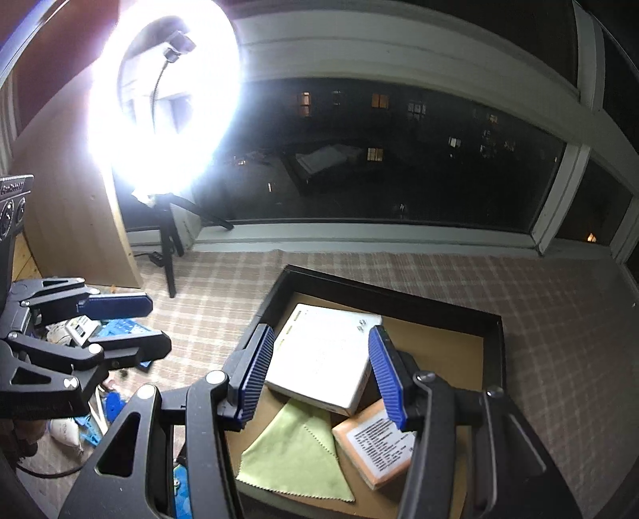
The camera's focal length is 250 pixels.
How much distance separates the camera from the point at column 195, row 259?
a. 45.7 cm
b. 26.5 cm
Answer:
a. 45.7 cm
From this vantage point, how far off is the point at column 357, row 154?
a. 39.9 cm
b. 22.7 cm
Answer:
a. 39.9 cm
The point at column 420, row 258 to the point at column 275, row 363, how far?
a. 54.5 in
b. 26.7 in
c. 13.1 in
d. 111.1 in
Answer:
c. 13.1 in
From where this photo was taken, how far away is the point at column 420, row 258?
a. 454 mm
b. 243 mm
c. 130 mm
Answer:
a. 454 mm
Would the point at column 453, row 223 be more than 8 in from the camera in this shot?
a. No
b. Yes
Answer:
b. Yes
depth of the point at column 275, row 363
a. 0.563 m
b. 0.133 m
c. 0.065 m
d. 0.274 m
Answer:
d. 0.274 m
